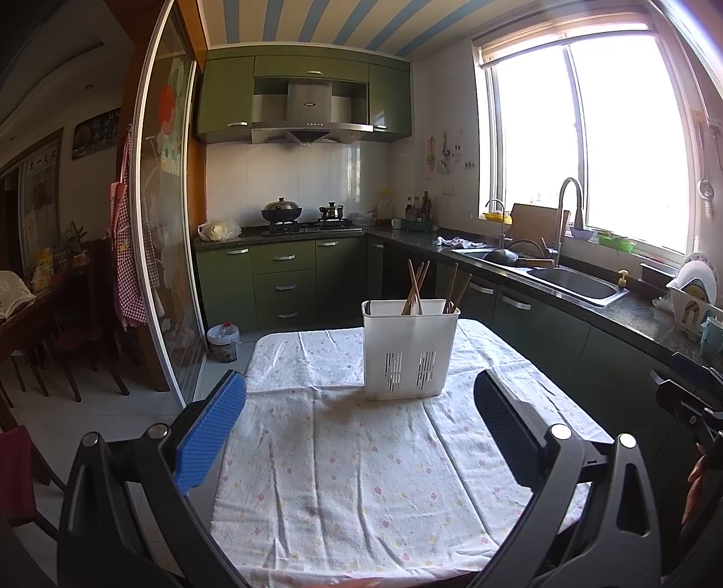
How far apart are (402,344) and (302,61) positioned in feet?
7.61

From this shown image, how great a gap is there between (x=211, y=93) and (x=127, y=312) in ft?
5.43

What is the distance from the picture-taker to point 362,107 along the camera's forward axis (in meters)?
1.99

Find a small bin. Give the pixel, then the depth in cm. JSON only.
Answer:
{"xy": [223, 343], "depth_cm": 172.0}

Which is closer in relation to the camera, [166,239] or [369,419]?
[369,419]

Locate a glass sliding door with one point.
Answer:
[167,253]

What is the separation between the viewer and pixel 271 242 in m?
1.86

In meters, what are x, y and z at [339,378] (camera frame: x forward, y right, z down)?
(0.501, -0.036, 0.152)

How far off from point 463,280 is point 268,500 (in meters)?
1.08

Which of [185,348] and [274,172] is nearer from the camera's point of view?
[185,348]

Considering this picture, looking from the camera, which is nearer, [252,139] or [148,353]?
[148,353]

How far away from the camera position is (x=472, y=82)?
1402 mm

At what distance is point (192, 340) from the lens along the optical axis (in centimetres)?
152.6

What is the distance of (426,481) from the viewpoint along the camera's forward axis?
0.28 meters

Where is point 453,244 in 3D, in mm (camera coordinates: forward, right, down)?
(1452, 518, -286)

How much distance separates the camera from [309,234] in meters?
1.94

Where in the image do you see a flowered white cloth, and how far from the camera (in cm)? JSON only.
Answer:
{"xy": [362, 471], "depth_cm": 30.7}

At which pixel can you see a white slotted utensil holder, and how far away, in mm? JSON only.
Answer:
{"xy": [409, 351], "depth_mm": 409}

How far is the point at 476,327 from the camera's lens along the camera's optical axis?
70.4cm

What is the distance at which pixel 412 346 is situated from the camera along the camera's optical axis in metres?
0.41

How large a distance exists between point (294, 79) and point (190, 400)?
234.5cm
